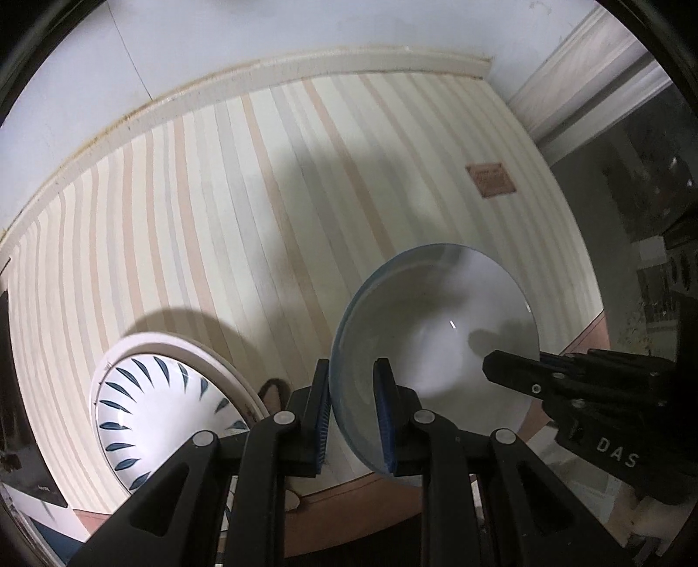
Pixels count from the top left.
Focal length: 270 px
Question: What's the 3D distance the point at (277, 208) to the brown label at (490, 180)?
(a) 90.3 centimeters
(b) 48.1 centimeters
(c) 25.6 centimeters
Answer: c

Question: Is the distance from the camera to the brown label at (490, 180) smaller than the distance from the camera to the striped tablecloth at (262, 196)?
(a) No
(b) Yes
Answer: a

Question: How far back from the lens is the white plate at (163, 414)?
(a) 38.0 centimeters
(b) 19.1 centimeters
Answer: b

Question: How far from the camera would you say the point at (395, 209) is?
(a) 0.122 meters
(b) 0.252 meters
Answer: b

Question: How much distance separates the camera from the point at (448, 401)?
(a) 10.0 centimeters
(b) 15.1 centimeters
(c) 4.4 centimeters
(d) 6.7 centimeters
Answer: b

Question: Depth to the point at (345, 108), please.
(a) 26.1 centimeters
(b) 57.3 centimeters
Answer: a

